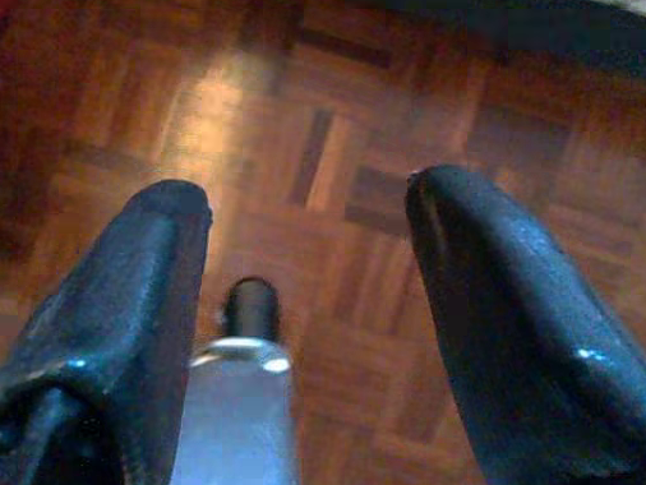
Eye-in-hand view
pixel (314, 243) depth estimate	26.8in
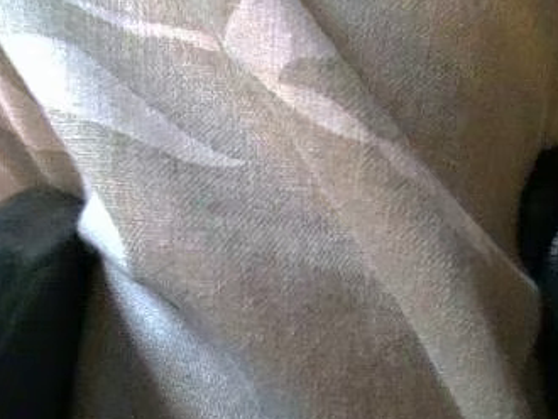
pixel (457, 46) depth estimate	2.9in
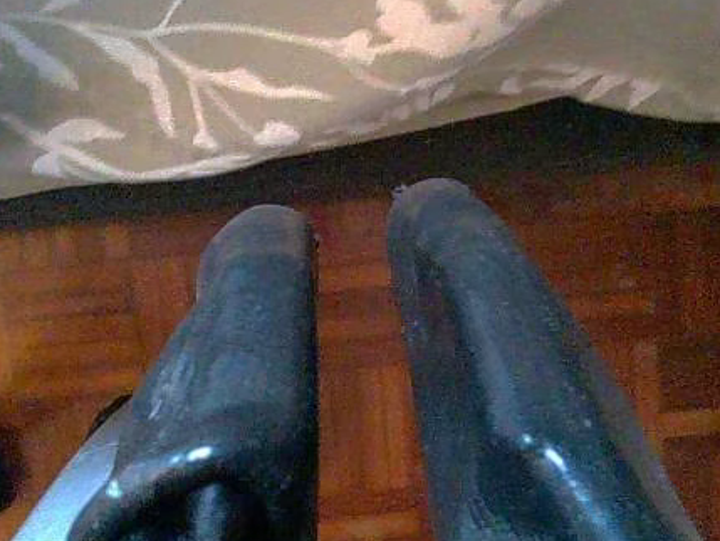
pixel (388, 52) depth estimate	8.7in
